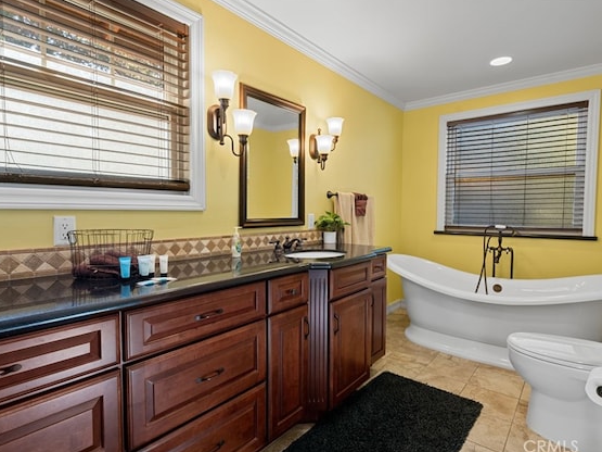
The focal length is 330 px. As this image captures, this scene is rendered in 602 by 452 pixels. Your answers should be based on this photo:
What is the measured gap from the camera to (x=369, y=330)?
222 cm

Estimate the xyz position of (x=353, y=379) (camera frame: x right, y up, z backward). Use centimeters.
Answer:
(33, -97, -208)

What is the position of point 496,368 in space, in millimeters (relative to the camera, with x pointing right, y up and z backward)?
(1524, -1111, -2540)

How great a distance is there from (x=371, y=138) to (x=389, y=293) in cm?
178

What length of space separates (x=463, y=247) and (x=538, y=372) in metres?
2.05

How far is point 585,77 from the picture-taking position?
9.67 ft

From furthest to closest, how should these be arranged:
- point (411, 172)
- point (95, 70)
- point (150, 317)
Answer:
point (411, 172)
point (95, 70)
point (150, 317)

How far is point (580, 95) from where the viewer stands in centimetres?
297

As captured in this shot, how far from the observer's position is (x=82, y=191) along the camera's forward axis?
4.75 ft

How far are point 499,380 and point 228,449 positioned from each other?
2004mm

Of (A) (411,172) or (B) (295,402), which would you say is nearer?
(B) (295,402)

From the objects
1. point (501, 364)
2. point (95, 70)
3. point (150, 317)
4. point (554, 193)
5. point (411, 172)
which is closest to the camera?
point (150, 317)

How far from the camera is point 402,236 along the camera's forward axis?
13.4ft

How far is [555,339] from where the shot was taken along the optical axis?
1.84 metres

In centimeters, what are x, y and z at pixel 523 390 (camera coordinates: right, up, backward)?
(152, -112, -222)

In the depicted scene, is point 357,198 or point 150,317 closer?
point 150,317

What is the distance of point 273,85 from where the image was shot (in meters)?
2.34

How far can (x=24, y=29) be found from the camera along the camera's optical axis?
131 cm

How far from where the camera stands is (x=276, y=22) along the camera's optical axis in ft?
7.32

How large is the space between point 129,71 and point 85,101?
0.92ft

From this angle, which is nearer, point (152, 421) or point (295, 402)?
point (152, 421)

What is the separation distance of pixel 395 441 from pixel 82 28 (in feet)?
8.16

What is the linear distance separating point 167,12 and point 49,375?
5.61 feet
